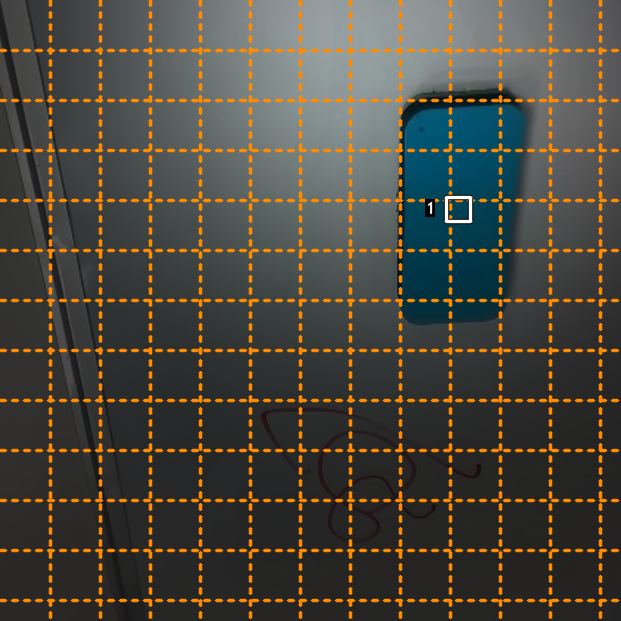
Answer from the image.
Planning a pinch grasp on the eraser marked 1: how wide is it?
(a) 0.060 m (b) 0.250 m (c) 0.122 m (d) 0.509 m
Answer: (a) 0.060 m
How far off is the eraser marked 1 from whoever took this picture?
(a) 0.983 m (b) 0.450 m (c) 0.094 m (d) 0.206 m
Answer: (b) 0.450 m
